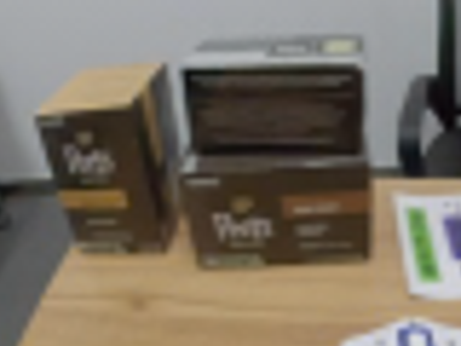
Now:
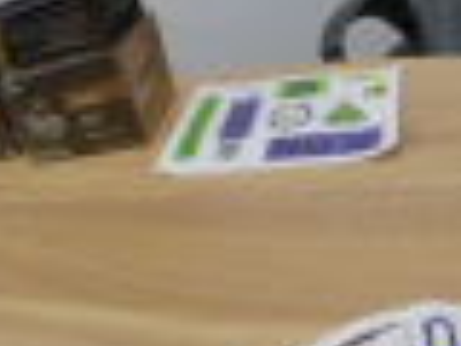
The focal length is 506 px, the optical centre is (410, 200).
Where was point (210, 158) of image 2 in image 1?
out of view
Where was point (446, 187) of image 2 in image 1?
out of view
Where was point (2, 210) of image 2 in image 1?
[181, 328]
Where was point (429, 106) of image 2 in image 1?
out of view
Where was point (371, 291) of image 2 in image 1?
out of view
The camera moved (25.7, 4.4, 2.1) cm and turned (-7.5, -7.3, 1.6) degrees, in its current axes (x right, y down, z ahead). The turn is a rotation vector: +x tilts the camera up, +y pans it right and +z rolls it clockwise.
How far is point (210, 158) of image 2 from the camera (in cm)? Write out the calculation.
Same point in image 1: out of view, so can't triangulate
Estimated depth ≈ 38.6 cm
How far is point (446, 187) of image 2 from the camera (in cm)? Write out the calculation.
Same point in image 1: out of view, so can't triangulate
Estimated depth ≈ 34.9 cm
